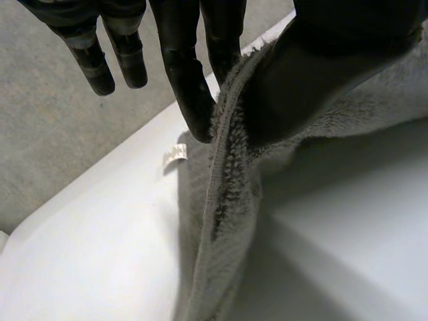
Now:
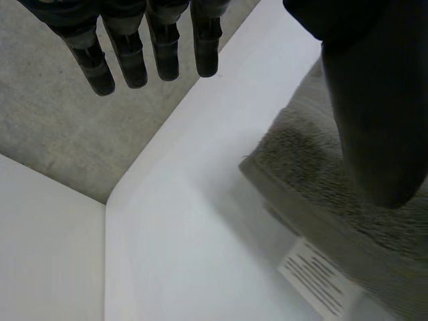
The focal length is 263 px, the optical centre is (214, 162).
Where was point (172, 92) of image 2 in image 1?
[104, 142]
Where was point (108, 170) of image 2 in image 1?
[22, 201]
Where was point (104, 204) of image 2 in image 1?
[8, 234]
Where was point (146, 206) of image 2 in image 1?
[43, 243]
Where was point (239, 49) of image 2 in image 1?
[165, 121]
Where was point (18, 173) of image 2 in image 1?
out of view
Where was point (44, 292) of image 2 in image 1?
out of view
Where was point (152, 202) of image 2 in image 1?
[50, 241]
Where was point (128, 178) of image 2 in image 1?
[40, 212]
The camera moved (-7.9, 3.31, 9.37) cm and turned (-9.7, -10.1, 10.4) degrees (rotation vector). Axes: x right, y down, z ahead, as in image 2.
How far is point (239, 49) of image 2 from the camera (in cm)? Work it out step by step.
Same point in image 1: (165, 121)
Lens distortion: small
With the camera's turn undone = (165, 121) rotated by (9.7, 10.1, -10.4) degrees = (200, 81)
Parallax in x = 200 - 239 = -39 px
Pixels from centre = 200 - 214 = -14 px
Depth = (focal length * move right - pixels from centre * move ahead) / parallax = (263 * (-7.9) - (-14) * 9.37) / (-39) = (-2077.7 - (-131.18)) / (-39) = -1946.52 / (-39) = 49.9 cm
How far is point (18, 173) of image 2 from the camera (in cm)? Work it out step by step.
Same point in image 1: out of view, so can't triangulate
Depth by eye: about 49.0 cm
